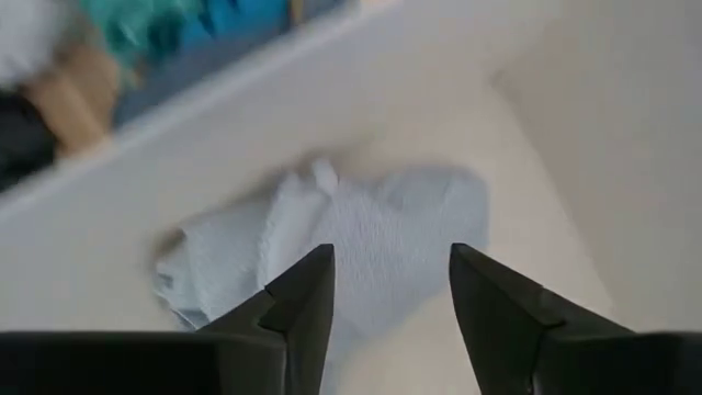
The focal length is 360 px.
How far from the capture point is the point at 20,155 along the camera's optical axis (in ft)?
1.039

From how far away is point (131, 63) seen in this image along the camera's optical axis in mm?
307

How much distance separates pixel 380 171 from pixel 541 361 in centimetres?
28.0

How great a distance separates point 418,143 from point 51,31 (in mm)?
364

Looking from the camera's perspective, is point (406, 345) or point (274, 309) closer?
point (274, 309)

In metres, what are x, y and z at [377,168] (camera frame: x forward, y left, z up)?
(0.336, -0.021, 0.029)

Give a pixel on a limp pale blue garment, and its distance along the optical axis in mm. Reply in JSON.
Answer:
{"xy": [362, 247], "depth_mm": 266}

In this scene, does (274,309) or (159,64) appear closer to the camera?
(274,309)

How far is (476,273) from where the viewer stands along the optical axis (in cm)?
8.5

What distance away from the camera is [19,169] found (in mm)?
318

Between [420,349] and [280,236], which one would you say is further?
[420,349]

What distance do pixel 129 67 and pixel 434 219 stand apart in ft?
1.053

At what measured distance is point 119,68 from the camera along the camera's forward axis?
0.340 m

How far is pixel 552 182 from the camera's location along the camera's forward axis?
0.334 meters

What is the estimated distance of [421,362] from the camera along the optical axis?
1.066 feet

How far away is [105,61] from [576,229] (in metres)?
0.480

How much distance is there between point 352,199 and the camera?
261 mm

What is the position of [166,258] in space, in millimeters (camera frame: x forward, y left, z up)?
(272, 146, -46)
